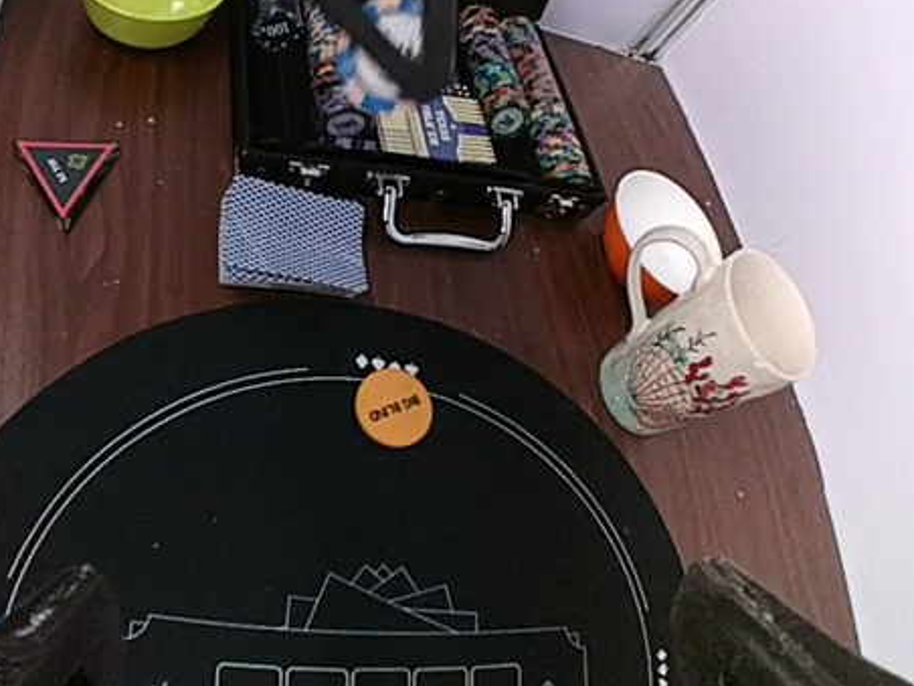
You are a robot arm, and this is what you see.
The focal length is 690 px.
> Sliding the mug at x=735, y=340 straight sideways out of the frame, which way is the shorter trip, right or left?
right
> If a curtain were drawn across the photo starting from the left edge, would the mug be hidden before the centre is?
no
